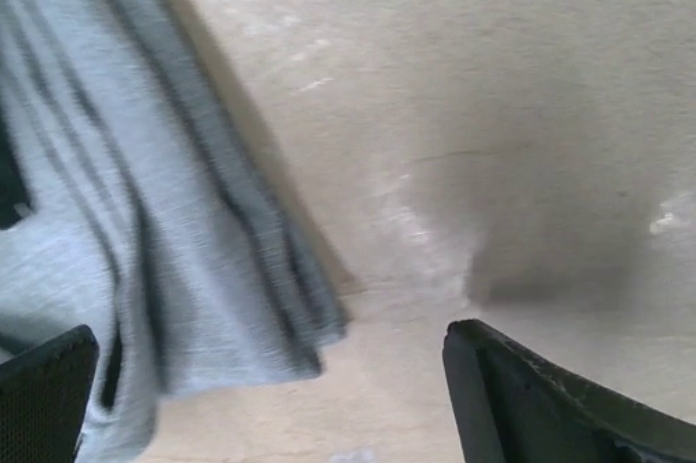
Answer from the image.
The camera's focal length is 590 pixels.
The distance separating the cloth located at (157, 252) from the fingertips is 55mm.
